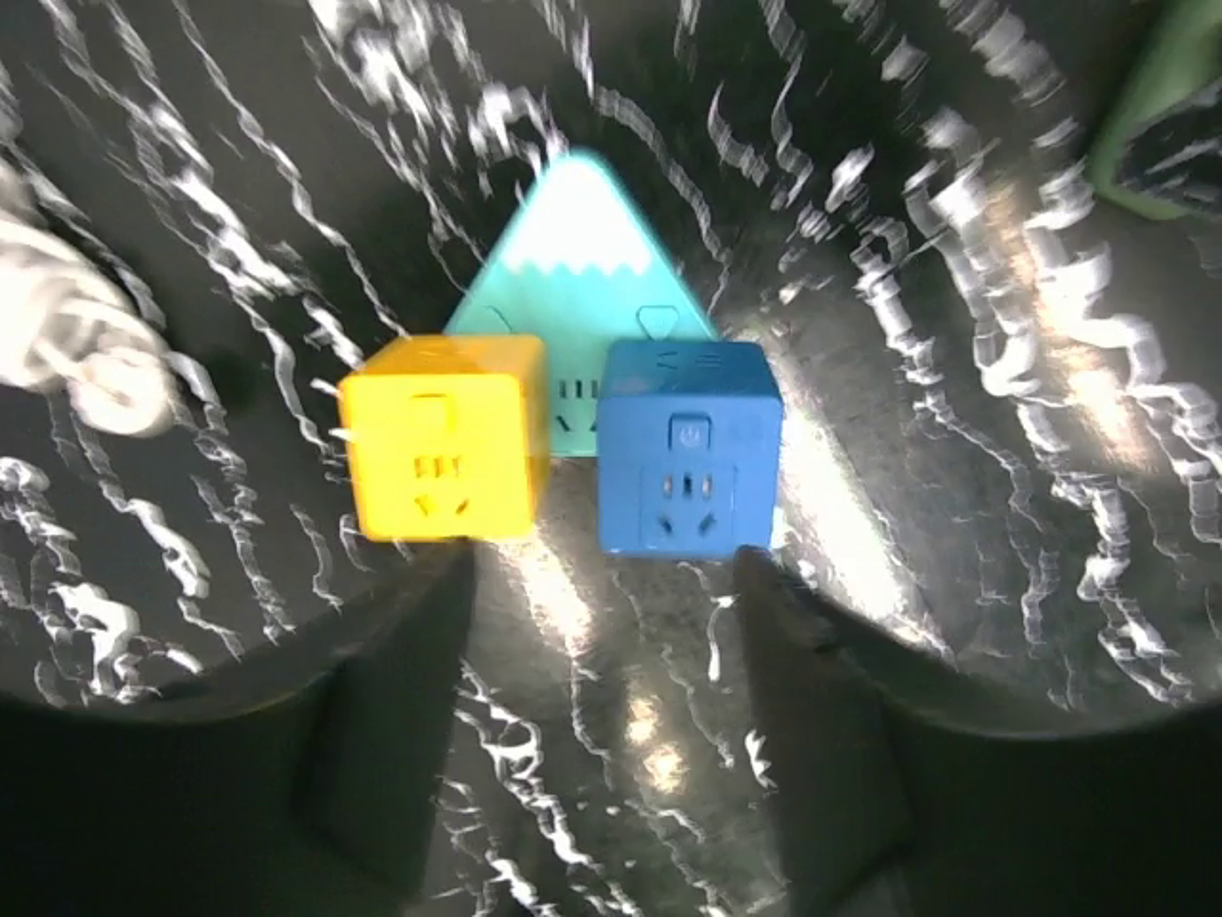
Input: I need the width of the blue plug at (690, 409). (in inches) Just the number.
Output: 2.2
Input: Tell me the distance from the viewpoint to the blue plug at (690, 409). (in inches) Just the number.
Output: 9.1
